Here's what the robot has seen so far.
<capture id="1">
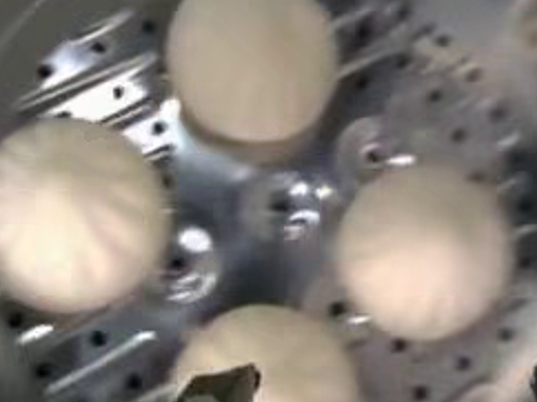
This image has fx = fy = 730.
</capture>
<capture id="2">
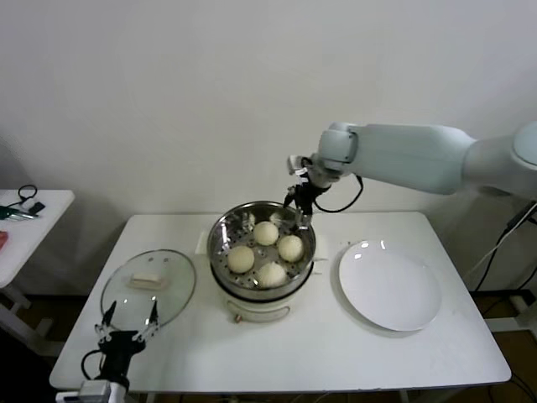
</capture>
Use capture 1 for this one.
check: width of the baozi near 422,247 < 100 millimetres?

yes

